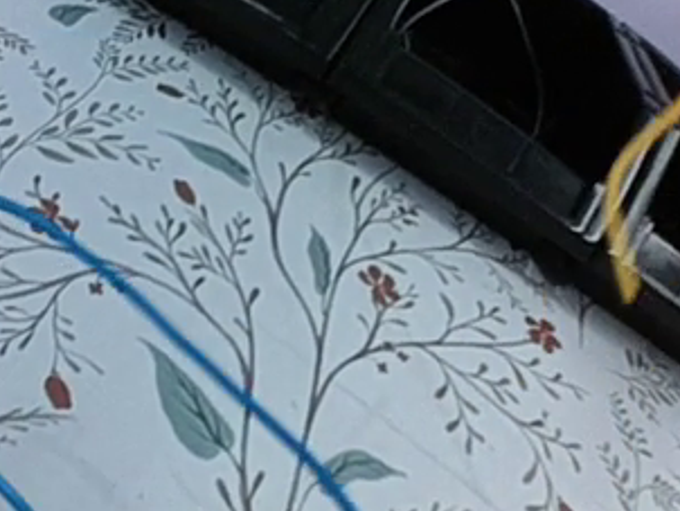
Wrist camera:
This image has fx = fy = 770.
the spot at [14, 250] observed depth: 171 millimetres
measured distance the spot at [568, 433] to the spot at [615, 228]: 82 millimetres
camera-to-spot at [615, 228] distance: 281 millimetres
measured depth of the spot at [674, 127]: 285 millimetres
